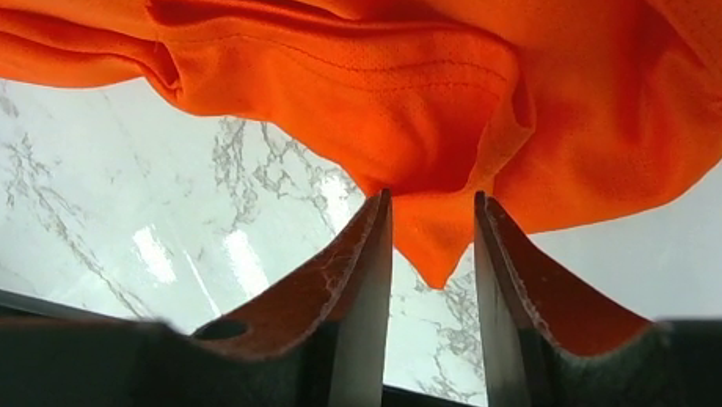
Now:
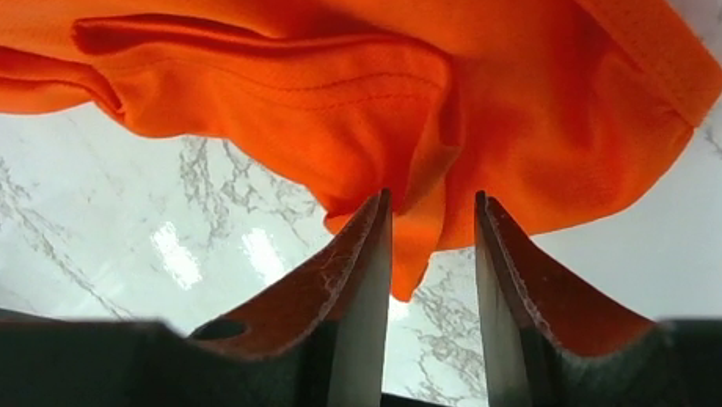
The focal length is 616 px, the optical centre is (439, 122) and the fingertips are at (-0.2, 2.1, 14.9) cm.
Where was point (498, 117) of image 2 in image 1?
[553, 109]
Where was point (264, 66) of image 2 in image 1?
[335, 46]
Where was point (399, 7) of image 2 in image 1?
out of view
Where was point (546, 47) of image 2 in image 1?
[608, 43]
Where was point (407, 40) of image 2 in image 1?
[473, 29]
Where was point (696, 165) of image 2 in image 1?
out of view
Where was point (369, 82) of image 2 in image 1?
[432, 68]
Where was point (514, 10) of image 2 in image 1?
[581, 5]
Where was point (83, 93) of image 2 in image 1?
[136, 68]
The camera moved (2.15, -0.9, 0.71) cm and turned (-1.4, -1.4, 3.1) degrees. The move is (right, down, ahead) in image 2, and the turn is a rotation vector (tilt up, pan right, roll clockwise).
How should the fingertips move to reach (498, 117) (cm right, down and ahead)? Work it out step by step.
In image 1: (553, 109)
Lens distortion: small
Corrected for the turn = (553, 109) rotated by (1.4, 1.4, -3.1) degrees = (567, 87)
Disparity in x = 567 − 498 = 69 px
Pixels from centre = 567 − 439 = 128 px
Depth = (focal length × move right − pixels from centre × move ahead) / disparity = (616 × 2.15 − 128 × 0.71) / 69 = (1324.4 − 90.88) / 69 = 1233.52 / 69 = 17.9 cm
Right of the camera = (x − centre x) × depth / focal length = (498 − 439) × 17.9 / 616 = 1.7 cm
Down from the camera = (y − centre y) × depth / focal length = (117 − 122) × 17.9 / 616 = -0.1 cm
From the fingertips = (right, down, depth) − fingertips = (1.7, -0.1, 17.9) − (-0.2, 2.1, 14.9) = (1.9, -2.2, 3.0) cm
If I closed now, would that point be between the fingertips? no
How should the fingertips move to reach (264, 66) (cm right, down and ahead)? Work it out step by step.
In image 1: (335, 46)
Lens distortion: small
Corrected for the turn = (335, 46) rotated by (1.4, 1.4, -3.1) degrees = (346, 36)
Disparity in x = 346 − 264 = 82 px
Pixels from centre = 346 − 439 = -93 px
Depth = (focal length × move right − pixels from centre × move ahead) / disparity = (616 × 2.15 − (-93) × 0.71) / 82 = (1324.4 − (-66.03)) / 82 = 1390.43 / 82 = 17.0 cm
Right of the camera = (x − centre x) × depth / focal length = (264 − 439) × 17.0 / 616 = -4.8 cm
Down from the camera = (y − centre y) × depth / focal length = (66 − 122) × 17.0 / 616 = -1.5 cm
From the fingertips = (right, down, depth) − fingertips = (-4.8, -1.5, 17.0) − (-0.2, 2.1, 14.9) = (-4.6, -3.6, 2.1) cm
If I closed now, would that point be between the fingertips? no
